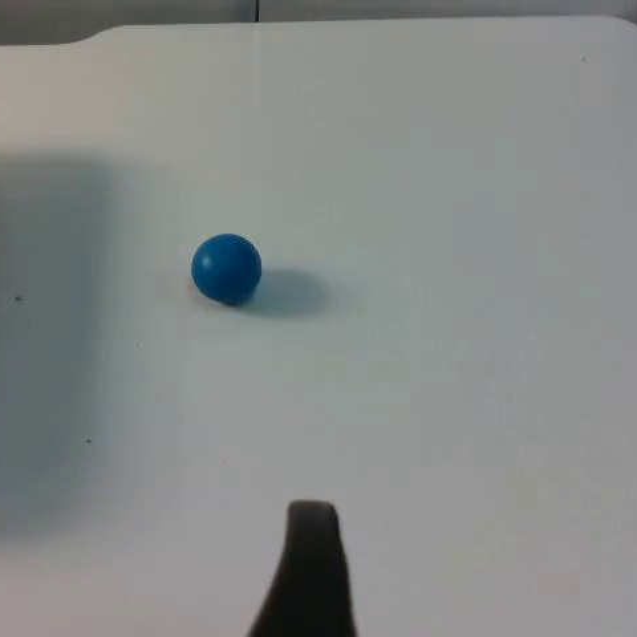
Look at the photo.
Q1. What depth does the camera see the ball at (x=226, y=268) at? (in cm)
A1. Roughly 49.0 cm.

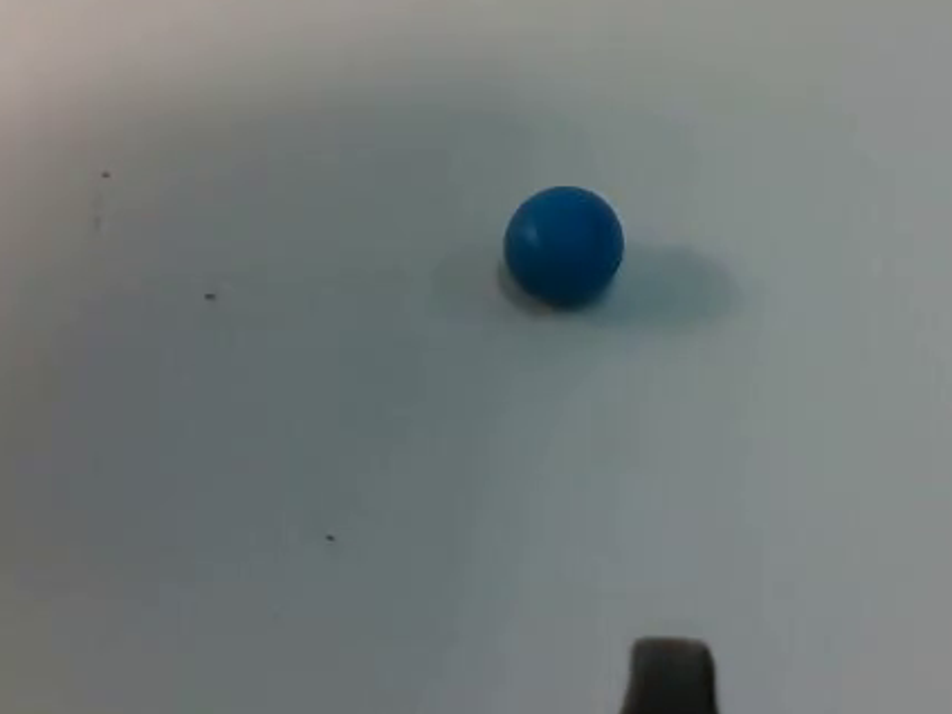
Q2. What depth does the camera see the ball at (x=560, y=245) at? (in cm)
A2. Roughly 48.9 cm.

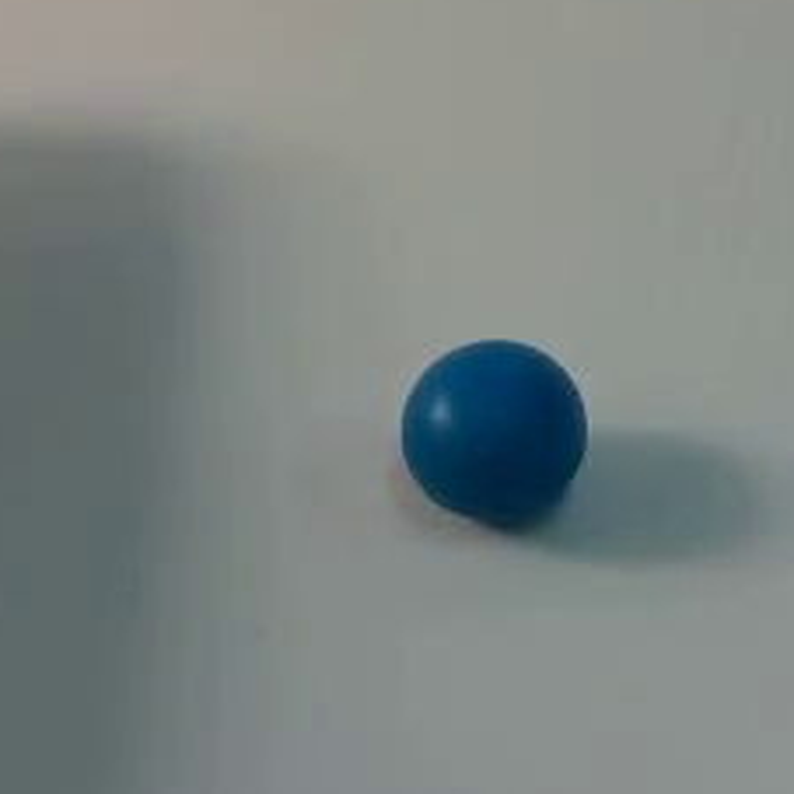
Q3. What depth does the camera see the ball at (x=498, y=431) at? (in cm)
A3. Roughly 49.0 cm.

